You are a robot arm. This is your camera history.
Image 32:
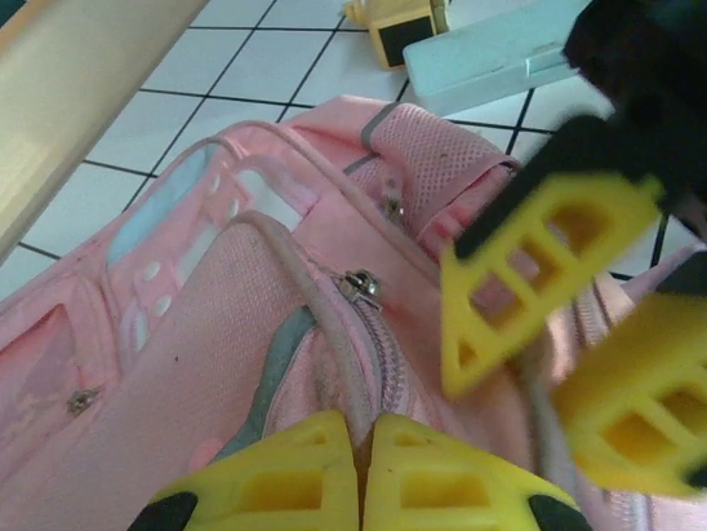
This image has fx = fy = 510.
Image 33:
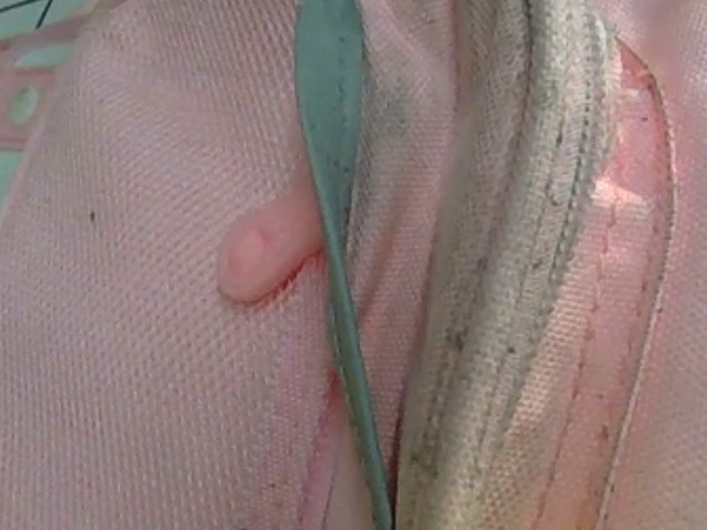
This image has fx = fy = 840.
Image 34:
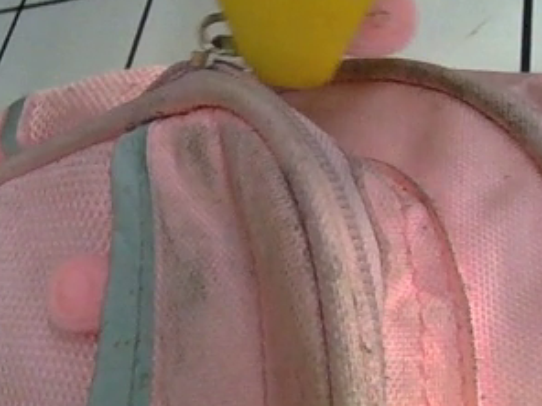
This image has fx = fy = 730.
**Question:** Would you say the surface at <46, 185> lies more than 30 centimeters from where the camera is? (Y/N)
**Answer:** N.

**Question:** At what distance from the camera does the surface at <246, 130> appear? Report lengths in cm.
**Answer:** 11.4

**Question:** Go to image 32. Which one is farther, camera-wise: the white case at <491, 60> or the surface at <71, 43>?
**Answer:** surface at <71, 43>

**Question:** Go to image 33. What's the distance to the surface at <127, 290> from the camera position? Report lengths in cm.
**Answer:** 14.8

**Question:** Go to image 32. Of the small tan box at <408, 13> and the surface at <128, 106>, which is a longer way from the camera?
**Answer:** surface at <128, 106>

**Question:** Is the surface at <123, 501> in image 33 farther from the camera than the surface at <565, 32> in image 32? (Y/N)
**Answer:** N.

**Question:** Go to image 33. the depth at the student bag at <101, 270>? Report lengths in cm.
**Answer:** 15.4

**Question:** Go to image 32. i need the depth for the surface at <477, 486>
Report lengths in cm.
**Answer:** 6.9

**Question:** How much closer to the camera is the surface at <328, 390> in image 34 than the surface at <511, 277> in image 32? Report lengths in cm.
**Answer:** 2.3

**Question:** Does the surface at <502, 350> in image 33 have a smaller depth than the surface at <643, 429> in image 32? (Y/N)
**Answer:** Y.

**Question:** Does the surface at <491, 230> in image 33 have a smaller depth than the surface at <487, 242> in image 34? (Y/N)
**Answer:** Y.

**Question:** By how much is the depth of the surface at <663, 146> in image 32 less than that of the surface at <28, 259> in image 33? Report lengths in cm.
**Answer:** 7.8

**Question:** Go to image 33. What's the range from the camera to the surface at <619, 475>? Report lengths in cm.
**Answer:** 9.2

